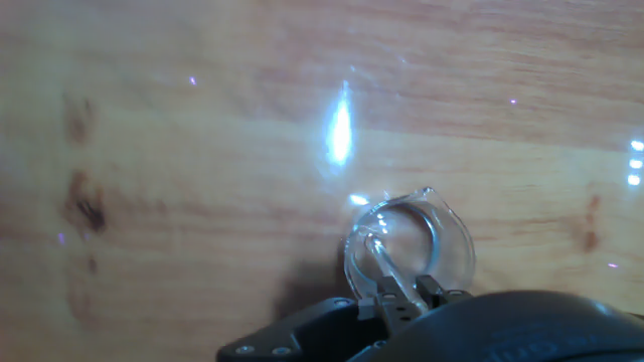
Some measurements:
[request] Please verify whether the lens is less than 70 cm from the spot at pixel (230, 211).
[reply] yes
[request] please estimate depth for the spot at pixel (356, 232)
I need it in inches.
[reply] 16.0
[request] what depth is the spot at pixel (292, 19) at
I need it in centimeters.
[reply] 41.5
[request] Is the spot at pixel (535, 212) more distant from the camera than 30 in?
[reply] no
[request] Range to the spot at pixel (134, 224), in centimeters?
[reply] 40.9
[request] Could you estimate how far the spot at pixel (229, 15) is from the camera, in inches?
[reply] 16.4
